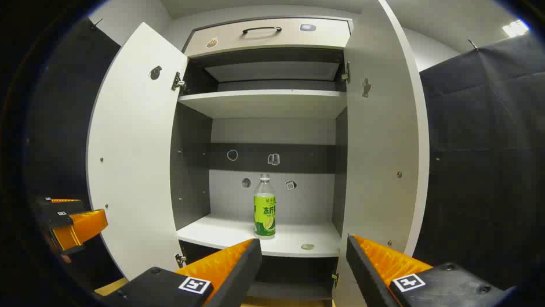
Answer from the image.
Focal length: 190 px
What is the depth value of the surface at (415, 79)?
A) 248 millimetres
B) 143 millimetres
B
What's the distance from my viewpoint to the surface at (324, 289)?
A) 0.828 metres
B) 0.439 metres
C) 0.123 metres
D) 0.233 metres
B
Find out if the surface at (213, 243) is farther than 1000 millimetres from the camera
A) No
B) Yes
A
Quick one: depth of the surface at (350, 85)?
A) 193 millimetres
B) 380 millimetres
B
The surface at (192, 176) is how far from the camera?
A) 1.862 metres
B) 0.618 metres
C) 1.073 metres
B
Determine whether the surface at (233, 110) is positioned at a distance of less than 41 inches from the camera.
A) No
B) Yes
B
